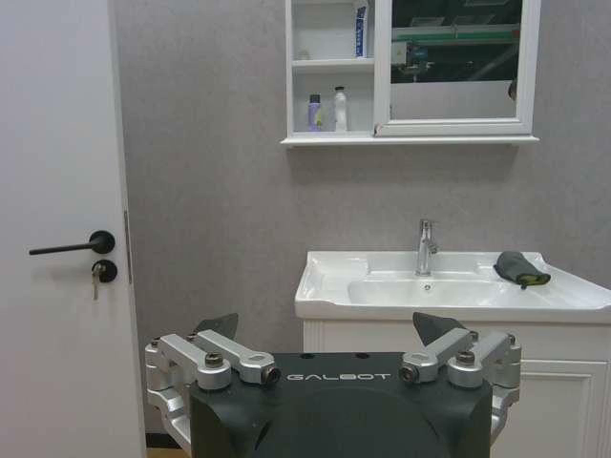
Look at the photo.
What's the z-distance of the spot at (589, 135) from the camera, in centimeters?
Approximately 117.9 cm.
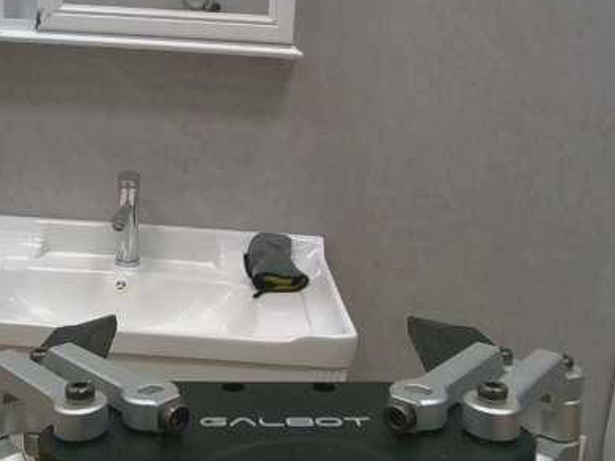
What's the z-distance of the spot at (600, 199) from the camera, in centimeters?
Approximately 128.3 cm.
